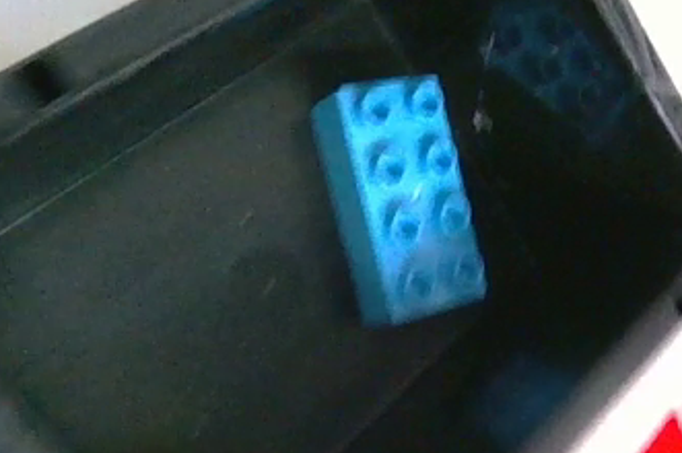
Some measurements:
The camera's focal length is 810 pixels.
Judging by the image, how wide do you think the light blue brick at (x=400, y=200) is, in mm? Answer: 37 mm
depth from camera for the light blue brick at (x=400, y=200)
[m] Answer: 0.222 m
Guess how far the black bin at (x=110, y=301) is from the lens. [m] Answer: 0.201 m
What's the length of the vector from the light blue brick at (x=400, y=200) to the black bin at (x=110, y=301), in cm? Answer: 7.9 cm
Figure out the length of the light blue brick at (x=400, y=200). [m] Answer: 0.064 m
